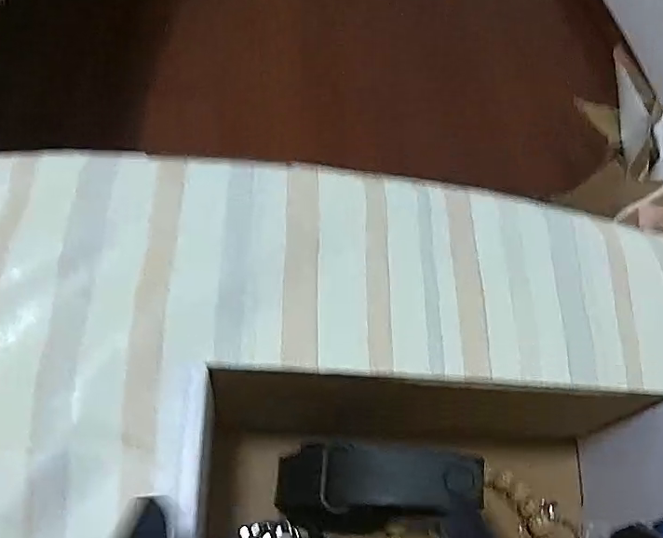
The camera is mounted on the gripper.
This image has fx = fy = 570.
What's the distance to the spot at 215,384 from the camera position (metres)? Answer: 0.170 metres
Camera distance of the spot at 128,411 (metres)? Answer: 0.210 metres
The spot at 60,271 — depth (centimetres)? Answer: 23.3 centimetres
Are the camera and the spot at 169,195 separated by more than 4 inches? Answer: yep
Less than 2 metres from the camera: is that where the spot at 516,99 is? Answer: yep
